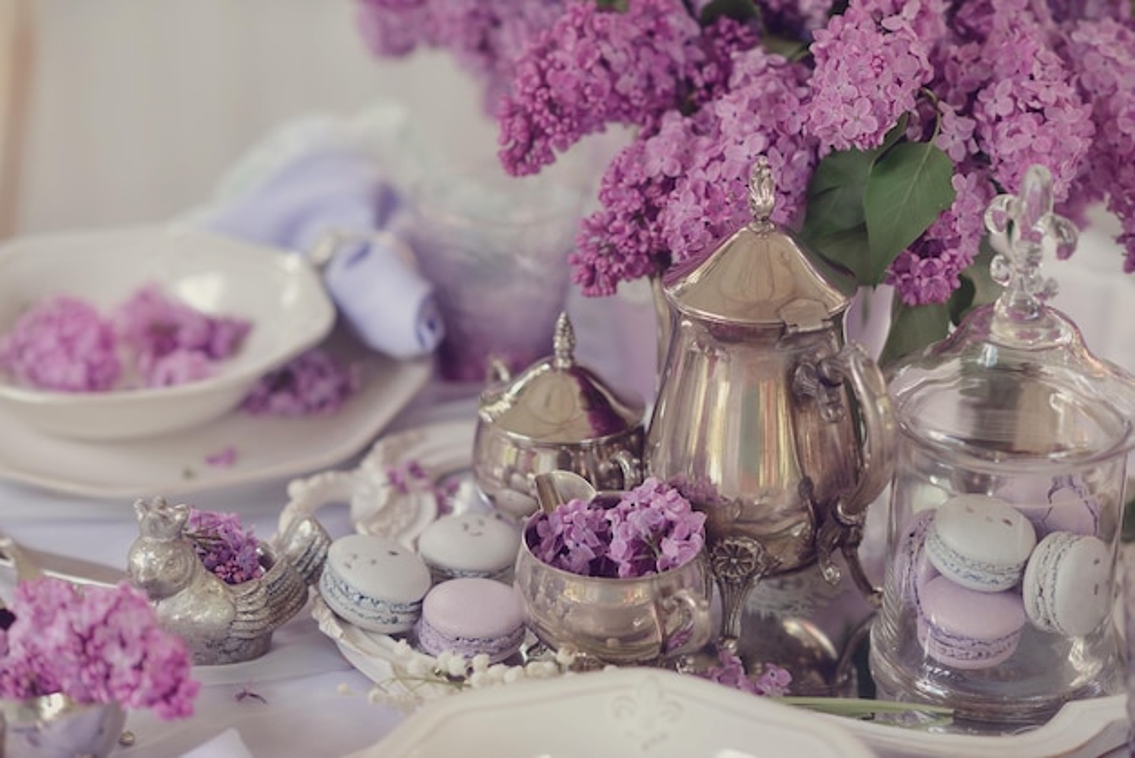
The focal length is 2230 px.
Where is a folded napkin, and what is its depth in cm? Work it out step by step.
Location: (332, 225)
Endpoints: (260, 144), (436, 347)
Size in the image = sqrt((436 - 260)**2 + (347 - 144)**2) = 269 px
Actual size ~ 19.3 cm
Distance = focal length * actual size / size in the image = 2230 * 19.3 / 269 = 160.0 cm
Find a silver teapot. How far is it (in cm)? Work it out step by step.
Location: (767, 408)
Endpoints: (735, 648), (760, 158)
Size in the image = sqrt((760 - 735)**2 + (648 - 158)**2) = 491 px
Actual size ~ 23.7 cm
Distance = focal length * actual size / size in the image = 2230 * 23.7 / 491 = 107.6 cm
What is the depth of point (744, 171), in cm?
108.8
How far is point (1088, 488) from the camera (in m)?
1.05
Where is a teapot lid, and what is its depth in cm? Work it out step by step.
Location: (762, 274)
Endpoints: (673, 267), (856, 283)
Size in the image = sqrt((856 - 673)**2 + (283 - 267)**2) = 184 px
Actual size ~ 8.7 cm
Distance = focal length * actual size / size in the image = 2230 * 8.7 / 184 = 105.4 cm
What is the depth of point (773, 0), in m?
1.17
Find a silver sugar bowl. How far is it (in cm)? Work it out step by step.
Location: (553, 428)
Endpoints: (474, 452), (642, 403)
Size in the image = sqrt((642 - 474)**2 + (452 - 403)**2) = 175 px
Actual size ~ 9.0 cm
Distance = focal length * actual size / size in the image = 2230 * 9.0 / 175 = 114.7 cm
